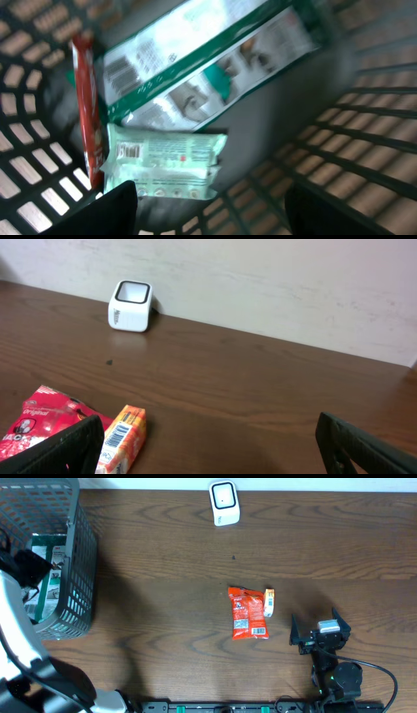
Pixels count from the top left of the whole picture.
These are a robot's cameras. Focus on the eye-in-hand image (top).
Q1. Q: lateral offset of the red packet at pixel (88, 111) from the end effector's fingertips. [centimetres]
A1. 13.2 to the left

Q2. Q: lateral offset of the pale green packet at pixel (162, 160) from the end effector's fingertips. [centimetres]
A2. 5.4 to the left

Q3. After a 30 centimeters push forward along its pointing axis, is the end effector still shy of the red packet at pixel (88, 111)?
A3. Nope.

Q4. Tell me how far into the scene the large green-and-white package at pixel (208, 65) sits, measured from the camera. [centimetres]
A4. 26.0

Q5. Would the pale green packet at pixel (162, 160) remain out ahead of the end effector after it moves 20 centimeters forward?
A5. Nope.

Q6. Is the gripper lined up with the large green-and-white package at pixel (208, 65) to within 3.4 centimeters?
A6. Yep.

